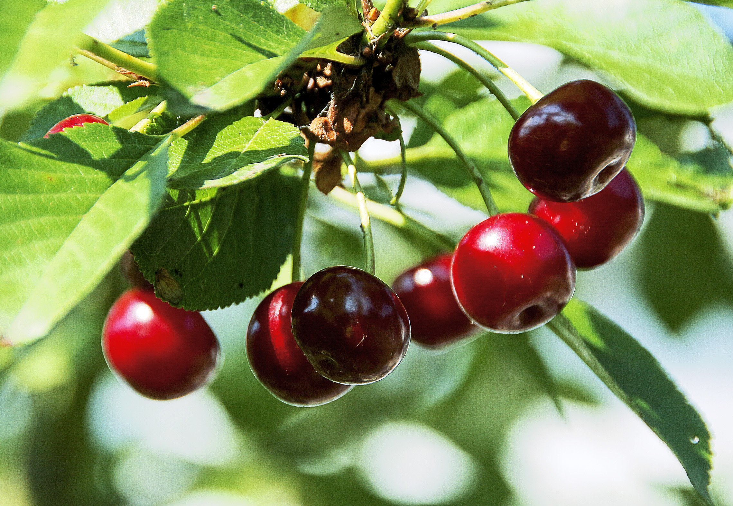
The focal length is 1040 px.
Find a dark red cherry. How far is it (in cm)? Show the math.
Position in the image: (571, 142)
Edges: (520, 180), (624, 104)
Apparent span = sqrt((624 - 520)**2 + (180 - 104)**2) = 129 px
True span ~ 2.0 cm
Distance = focal length * true span / apparent span = 1040 * 2.0 / 129 = 16.1 cm
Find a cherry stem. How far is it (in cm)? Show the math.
Position in the image: (302, 211)
Edges: (293, 280), (311, 142)
Apparent span = sqrt((311 - 293)**2 + (280 - 142)**2) = 139 px
True span ~ 2.5 cm
Distance = focal length * true span / apparent span = 1040 * 2.5 / 139 = 18.7 cm
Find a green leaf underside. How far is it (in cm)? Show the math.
Position in the image: (219, 241)
Edges: (147, 277), (297, 198)
Apparent span = sqrt((297 - 147)**2 + (277 - 198)**2) = 170 px
True span ~ 3.1 cm
Distance = focal length * true span / apparent span = 1040 * 3.1 / 170 = 19.0 cm
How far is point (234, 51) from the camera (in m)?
0.140
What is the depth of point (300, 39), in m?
0.147
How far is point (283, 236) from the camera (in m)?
0.205
